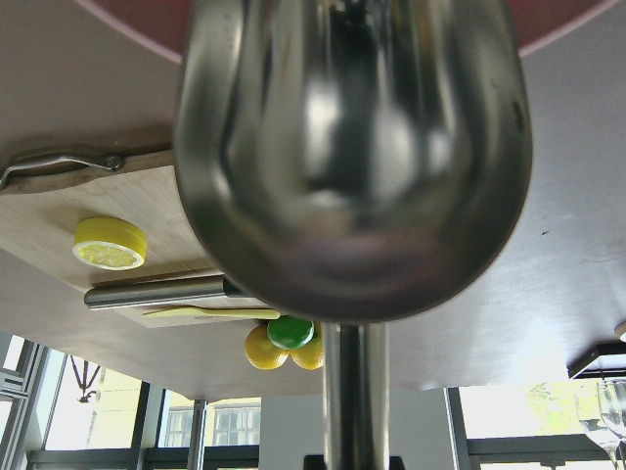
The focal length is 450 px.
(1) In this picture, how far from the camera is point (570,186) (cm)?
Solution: Roughly 37.7 cm.
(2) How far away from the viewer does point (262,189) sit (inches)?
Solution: Around 3.9 in.
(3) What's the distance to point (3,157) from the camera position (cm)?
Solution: I'd estimate 33.5 cm.
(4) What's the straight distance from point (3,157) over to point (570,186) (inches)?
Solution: I'd say 17.6 in.
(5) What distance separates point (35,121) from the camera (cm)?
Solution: Maybe 30.4 cm.
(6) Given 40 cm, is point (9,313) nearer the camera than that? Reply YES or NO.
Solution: NO.
